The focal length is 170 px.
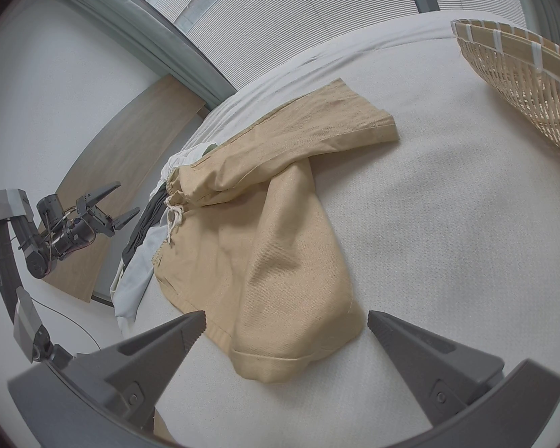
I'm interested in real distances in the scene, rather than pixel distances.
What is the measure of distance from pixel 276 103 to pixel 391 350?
0.468 m

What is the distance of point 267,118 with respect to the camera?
34.4 centimetres

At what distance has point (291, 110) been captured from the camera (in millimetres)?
298

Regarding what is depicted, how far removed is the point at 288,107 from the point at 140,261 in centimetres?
51.0

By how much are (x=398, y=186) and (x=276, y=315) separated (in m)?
0.123

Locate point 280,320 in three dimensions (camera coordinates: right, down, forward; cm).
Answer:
(0.0, 4.7, 8.0)

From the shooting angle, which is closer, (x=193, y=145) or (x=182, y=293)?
(x=182, y=293)

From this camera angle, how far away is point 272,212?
12.5cm

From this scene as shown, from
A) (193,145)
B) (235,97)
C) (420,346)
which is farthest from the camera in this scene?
(235,97)

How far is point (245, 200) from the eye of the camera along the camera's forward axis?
0.218 m

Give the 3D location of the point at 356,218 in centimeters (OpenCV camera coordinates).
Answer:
(5.9, -0.5, 12.8)

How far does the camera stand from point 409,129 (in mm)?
129

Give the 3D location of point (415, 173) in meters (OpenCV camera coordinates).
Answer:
(0.104, -0.039, 0.110)

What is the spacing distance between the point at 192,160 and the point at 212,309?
0.465 m

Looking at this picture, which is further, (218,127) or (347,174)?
(218,127)

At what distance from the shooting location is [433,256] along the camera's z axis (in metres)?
0.081

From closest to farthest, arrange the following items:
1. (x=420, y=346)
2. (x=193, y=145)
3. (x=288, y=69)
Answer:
(x=420, y=346), (x=288, y=69), (x=193, y=145)

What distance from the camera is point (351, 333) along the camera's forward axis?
88 mm

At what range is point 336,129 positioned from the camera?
14.7cm

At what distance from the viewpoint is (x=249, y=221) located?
203 millimetres

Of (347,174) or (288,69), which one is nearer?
(347,174)

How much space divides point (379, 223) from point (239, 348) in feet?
0.388

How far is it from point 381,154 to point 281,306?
0.489ft
